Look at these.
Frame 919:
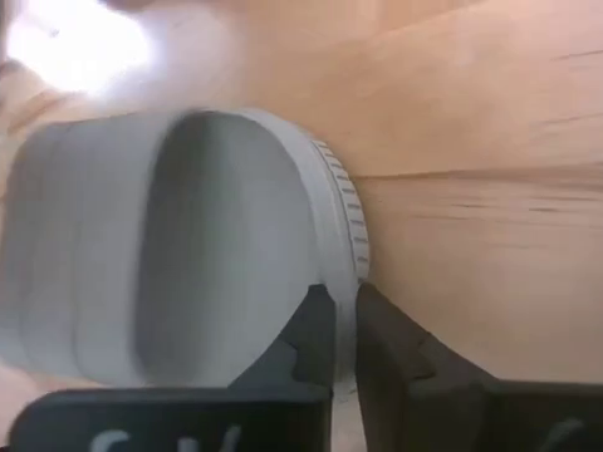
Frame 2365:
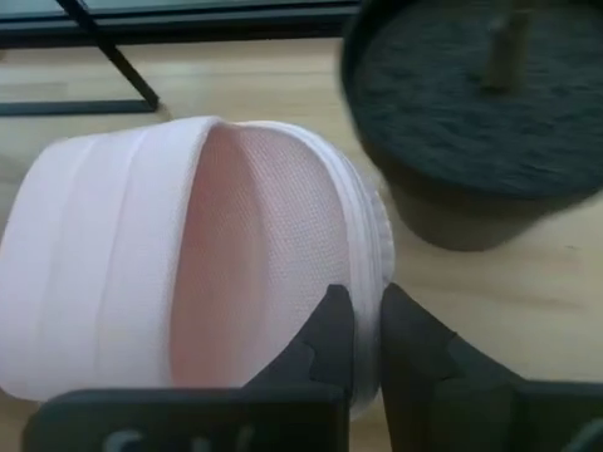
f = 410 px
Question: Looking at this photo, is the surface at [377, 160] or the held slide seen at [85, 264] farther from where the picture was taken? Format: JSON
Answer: {"estimate": "surface at [377, 160]"}

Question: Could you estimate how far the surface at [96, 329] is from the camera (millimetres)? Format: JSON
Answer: {"estimate_mm": 106}

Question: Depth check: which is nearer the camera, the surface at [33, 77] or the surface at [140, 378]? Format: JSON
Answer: {"estimate": "surface at [140, 378]"}

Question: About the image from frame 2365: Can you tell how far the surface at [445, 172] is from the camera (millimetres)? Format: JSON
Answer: {"estimate_mm": 141}

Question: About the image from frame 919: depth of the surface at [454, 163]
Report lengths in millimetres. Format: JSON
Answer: {"estimate_mm": 105}

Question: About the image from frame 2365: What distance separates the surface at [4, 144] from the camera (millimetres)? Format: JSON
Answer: {"estimate_mm": 319}

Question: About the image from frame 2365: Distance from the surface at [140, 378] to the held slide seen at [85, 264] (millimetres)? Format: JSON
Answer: {"estimate_mm": 33}

